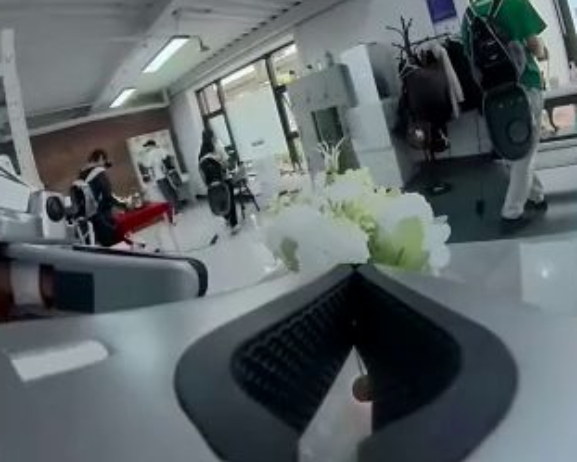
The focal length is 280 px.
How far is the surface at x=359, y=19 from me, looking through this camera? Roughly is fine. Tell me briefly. The surface at x=359, y=19 is at a depth of 2.7 metres.
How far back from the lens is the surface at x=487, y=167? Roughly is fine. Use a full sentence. Measured from the camera, the surface at x=487, y=167 is 2.5 metres away.
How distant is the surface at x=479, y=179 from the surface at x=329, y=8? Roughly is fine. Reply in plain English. Straight-line distance, the surface at x=329, y=8 to the surface at x=479, y=179: 2.9 metres.
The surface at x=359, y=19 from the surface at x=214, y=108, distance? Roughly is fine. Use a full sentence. The distance of the surface at x=359, y=19 from the surface at x=214, y=108 is about 3.1 metres.
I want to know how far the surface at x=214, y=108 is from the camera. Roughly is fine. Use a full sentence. The photo places the surface at x=214, y=108 at a depth of 4.8 metres.
